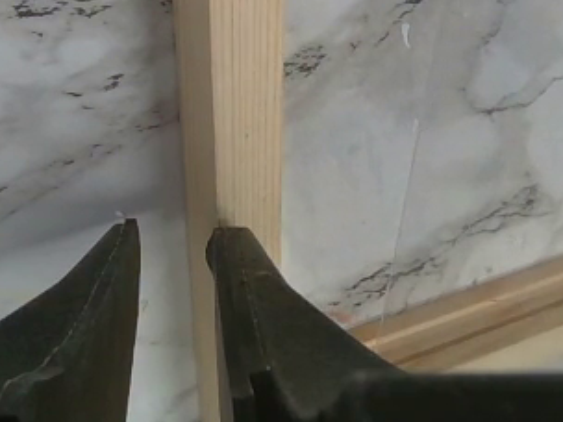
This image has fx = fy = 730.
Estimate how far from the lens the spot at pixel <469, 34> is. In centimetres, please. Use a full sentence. Looking through the camera, the spot at pixel <469, 34> is about 18.1 cm away.
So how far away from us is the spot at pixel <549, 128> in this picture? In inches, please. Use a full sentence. From where the picture was taken, the spot at pixel <549, 128> is about 8.4 in away.
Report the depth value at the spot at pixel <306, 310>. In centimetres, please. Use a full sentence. The camera is separated from the spot at pixel <306, 310> by 9.9 cm.
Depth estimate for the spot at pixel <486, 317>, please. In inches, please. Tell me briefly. The depth of the spot at pixel <486, 317> is 9.4 in.
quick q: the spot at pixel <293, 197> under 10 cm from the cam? nope
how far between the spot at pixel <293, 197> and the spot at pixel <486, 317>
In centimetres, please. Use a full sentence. The distance of the spot at pixel <293, 197> from the spot at pixel <486, 317> is about 9.1 cm.
